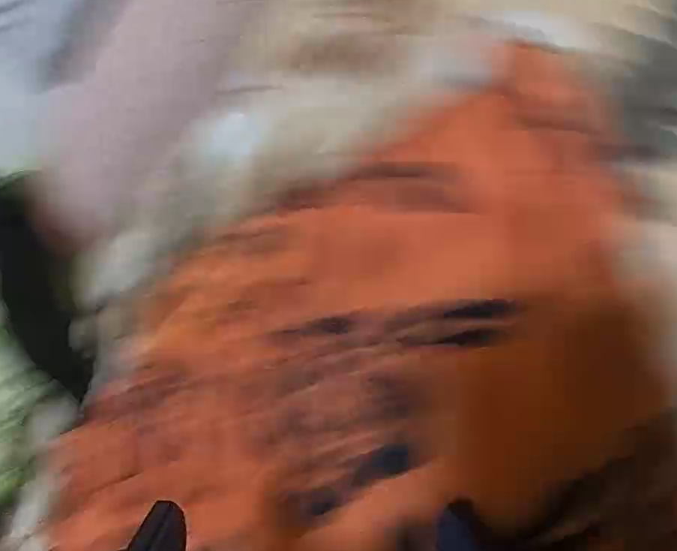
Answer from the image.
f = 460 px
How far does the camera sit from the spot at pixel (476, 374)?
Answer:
Roughly 0.129 meters.
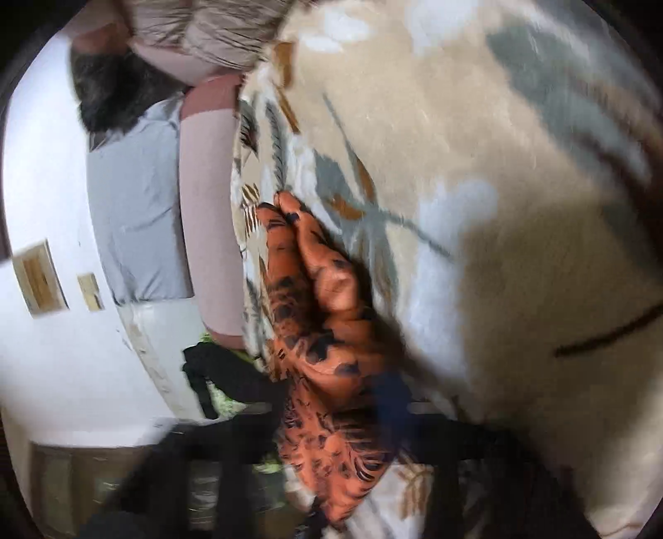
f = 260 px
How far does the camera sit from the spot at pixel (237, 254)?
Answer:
Roughly 0.591 meters.
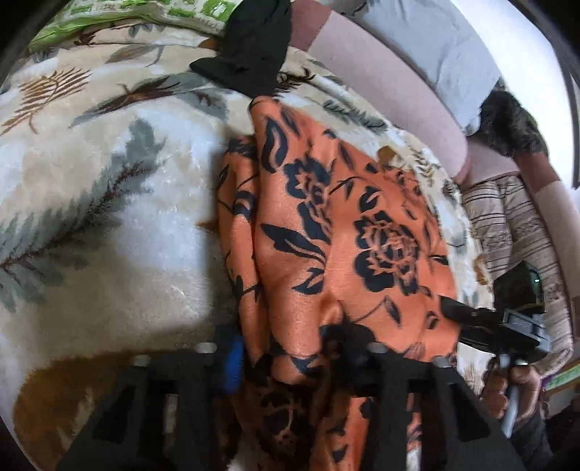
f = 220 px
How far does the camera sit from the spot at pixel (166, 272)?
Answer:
Roughly 0.100 meters.
